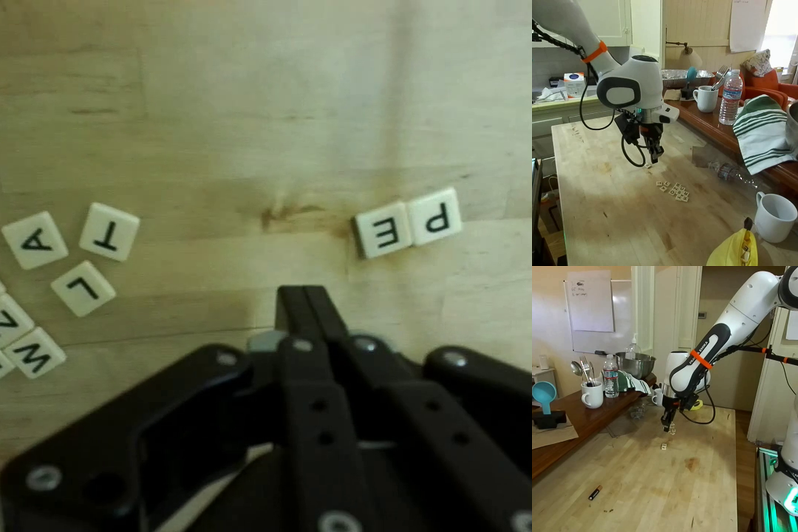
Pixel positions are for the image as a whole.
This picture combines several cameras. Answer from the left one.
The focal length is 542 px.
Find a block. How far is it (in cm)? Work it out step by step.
Location: (34, 240)
Edge pixels: (12, 252), (59, 230)
Apparent size = √((59 - 12)² + (252 - 230)²) = 52 px
Physical size ≈ 2.0 cm
Depth = focal length × physical size / apparent size = 542 × 2.0 / 52 = 20.8 cm
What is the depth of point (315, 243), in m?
0.213
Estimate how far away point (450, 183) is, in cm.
20.4
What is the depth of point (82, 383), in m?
0.237
